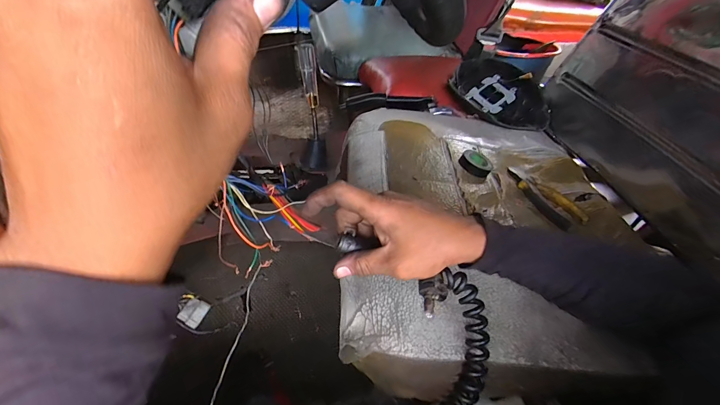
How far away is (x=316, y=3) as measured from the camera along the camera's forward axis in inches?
10.81

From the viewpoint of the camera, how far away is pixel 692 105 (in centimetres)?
55.1

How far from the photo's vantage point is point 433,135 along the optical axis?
0.597 meters

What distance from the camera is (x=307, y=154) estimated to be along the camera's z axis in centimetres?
92.3

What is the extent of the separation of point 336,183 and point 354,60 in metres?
0.737

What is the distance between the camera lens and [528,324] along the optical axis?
1.114ft

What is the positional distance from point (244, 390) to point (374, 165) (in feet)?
1.463

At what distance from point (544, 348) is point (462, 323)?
3.46 inches

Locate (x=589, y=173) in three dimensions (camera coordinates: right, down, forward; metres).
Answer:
(0.429, -0.054, 0.600)

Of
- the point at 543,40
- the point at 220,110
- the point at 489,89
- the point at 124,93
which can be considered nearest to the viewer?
the point at 124,93

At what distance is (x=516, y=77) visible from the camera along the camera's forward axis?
704 mm

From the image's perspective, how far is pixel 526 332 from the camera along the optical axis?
0.334 metres

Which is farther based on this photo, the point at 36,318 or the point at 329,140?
the point at 329,140

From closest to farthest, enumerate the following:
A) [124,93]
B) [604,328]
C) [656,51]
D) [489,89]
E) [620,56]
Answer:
[124,93] → [604,328] → [656,51] → [620,56] → [489,89]

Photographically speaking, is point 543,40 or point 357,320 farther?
point 543,40

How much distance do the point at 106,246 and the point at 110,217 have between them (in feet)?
0.033

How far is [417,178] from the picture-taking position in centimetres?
48.8

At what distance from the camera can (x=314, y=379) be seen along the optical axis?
58.9 cm

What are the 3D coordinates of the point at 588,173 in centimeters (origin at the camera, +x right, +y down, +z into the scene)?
(42.8, -5.4, 60.1)

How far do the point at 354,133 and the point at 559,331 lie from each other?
17.43 inches

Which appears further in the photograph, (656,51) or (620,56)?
(620,56)

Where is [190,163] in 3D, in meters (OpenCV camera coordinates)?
(-0.061, -0.014, 0.116)

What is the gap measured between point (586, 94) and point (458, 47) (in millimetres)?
482
